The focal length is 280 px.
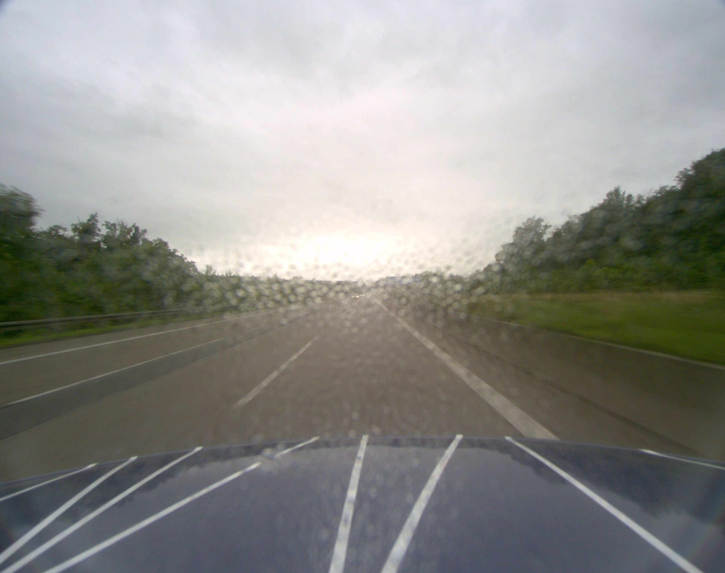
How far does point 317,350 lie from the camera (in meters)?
8.42

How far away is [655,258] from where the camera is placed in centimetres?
3496

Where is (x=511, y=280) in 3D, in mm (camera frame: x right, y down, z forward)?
(34664, -1274, 64316)

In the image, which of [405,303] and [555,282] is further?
[555,282]

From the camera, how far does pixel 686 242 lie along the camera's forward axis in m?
34.0

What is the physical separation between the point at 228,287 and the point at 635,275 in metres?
52.8

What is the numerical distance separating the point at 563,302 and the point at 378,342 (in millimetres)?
35757

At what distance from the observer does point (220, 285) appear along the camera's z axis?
37.0m

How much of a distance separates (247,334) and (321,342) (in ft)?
14.2

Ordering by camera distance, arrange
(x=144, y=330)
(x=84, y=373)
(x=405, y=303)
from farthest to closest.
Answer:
(x=405, y=303) > (x=144, y=330) > (x=84, y=373)

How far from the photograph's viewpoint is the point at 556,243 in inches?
2376

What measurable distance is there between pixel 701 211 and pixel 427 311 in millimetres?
44674

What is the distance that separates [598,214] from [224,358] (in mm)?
68775

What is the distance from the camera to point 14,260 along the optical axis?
1351cm

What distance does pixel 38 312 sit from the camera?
48.7 ft

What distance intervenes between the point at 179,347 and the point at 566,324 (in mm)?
10889

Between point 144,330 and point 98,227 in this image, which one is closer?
point 144,330

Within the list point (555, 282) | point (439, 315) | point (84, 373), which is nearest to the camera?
point (84, 373)

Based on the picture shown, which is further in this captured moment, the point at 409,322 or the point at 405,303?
the point at 405,303

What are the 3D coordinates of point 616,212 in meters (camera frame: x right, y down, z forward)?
(46.64, -13.47, 50.94)

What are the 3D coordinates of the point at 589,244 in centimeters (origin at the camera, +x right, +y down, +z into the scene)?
(4208, -768, 5113)

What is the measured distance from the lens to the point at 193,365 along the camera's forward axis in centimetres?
694

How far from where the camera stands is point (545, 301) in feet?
126
